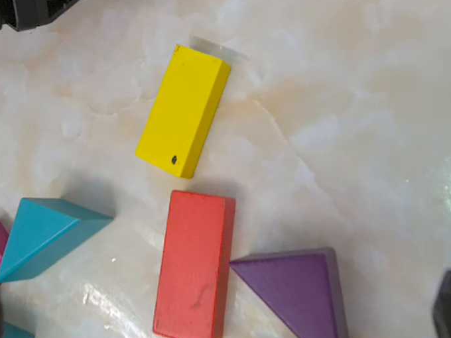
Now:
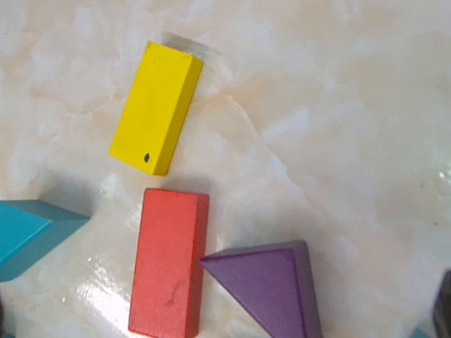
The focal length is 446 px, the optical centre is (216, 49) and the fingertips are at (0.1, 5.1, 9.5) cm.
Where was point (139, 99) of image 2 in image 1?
[166, 101]
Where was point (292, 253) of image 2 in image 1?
[323, 259]
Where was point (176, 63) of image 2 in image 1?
[204, 67]
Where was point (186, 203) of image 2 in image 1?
[213, 206]
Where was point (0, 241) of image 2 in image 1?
[24, 239]
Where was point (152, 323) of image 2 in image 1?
[178, 326]
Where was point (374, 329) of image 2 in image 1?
out of view
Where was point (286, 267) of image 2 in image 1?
[318, 273]
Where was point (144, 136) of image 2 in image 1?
[172, 139]
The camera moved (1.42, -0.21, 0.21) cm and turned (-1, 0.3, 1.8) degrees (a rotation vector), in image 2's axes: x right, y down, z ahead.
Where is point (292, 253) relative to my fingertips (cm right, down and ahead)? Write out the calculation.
In image 1: (323, 259)
Lens distortion: small
Corrected for the turn = (323, 259) rotated by (1, -0.3, -1.8) degrees = (326, 246)
Disparity in x = 326 - 292 = 34 px
Pixels from centre = 326 - 216 = 110 px
Depth = (focal length × move right - pixels from centre × move ahead) / disparity = (446 × 1.42 - 110 × 0.21) / 34 = (633.32 - 23.1) / 34 = 610.22 / 34 = 17.9 cm
Right of the camera ≈ 3.1 cm
Down from the camera ≈ 7.7 cm
From the fingertips = (right, down, depth) - fingertips = (3.1, 7.7, 17.9) - (0.1, 5.1, 9.5) = (3.0, 2.6, 8.4) cm
If I closed now, would that point be between the fingertips? no
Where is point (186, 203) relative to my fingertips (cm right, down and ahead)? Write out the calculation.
In image 1: (213, 206)
Lens distortion: small
Corrected for the turn = (213, 206) rotated by (1, -0.3, -1.8) degrees = (215, 197)
Disparity in x = 215 - 186 = 29 px
Pixels from centre = 215 - 216 = -1 px
Depth = (focal length × move right - pixels from centre × move ahead) / disparity = (446 × 1.42 - (-1) × 0.21) / 29 = (633.32 - (-0.21)) / 29 = 633.53 / 29 = 21.8 cm
Right of the camera ≈ -1.4 cm
Down from the camera ≈ 7.0 cm
From the fingertips = (right, down, depth) - fingertips = (-1.4, 7.0, 21.8) - (0.1, 5.1, 9.5) = (-1.5, 1.9, 12.3) cm
If I closed now, would that point be between the fingertips? no
